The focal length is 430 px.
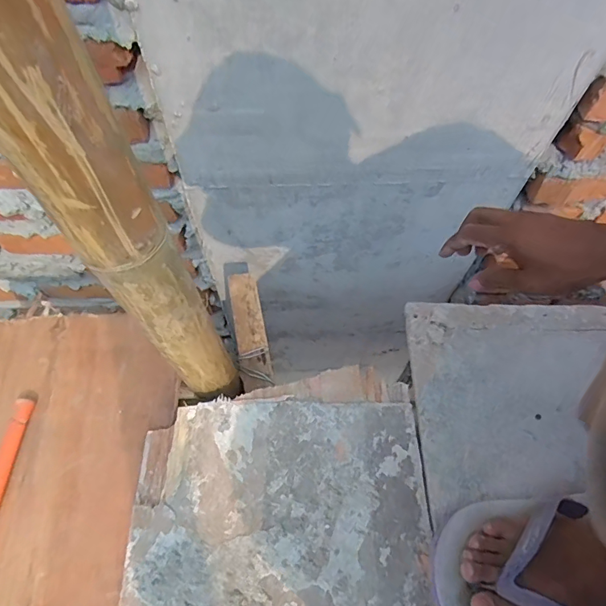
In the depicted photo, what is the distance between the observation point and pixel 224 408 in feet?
1.68

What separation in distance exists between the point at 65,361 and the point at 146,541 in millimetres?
244

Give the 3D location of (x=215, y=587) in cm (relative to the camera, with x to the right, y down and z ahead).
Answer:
(-8.7, 28.2, 42.9)

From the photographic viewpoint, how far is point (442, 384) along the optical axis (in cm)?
54.7

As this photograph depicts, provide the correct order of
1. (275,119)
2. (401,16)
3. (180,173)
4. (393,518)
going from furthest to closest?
(180,173) → (275,119) → (393,518) → (401,16)

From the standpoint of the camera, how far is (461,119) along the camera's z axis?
538mm

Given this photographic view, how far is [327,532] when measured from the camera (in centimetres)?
45.7

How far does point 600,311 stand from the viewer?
607mm

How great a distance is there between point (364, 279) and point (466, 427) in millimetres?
406

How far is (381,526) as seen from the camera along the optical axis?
0.47 metres

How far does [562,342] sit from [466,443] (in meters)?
0.21

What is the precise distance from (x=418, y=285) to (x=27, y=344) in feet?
2.27

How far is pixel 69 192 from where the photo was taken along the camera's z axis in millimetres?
231

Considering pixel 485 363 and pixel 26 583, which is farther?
pixel 485 363

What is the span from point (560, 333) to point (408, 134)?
0.34 m

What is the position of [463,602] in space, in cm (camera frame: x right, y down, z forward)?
(15.0, 28.0, 40.4)

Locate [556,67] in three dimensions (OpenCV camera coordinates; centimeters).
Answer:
(28.7, -26.7, 49.1)

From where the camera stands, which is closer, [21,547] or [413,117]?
[21,547]

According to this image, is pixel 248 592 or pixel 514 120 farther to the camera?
pixel 514 120

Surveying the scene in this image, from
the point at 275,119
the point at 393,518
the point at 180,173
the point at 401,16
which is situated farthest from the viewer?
the point at 180,173

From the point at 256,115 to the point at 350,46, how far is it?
0.14m

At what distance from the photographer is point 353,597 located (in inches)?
17.06

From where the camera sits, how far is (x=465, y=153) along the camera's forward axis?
1.931 feet
